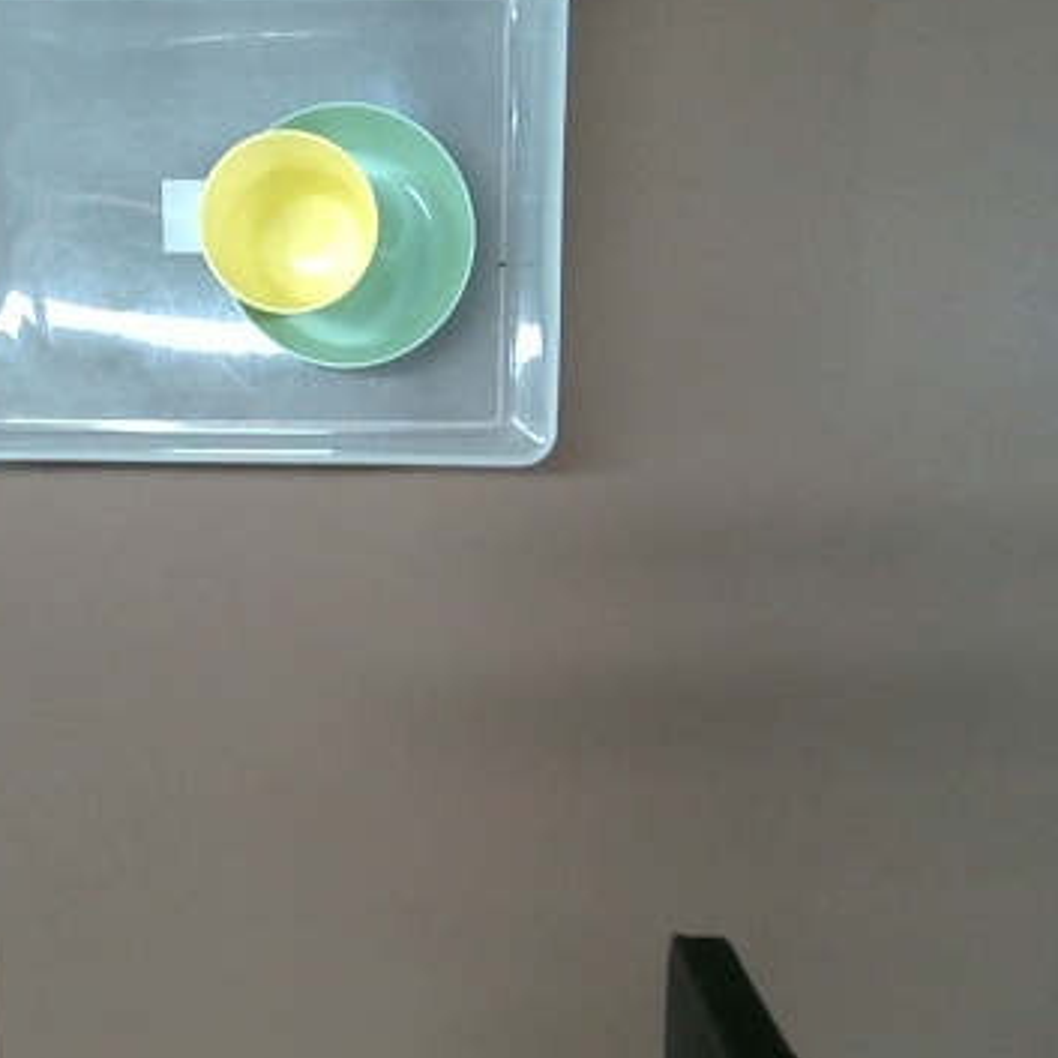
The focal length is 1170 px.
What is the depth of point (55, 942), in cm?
63.0
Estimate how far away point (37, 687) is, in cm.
61.1
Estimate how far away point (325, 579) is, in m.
0.602
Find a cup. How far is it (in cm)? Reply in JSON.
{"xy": [289, 220], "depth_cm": 52.2}
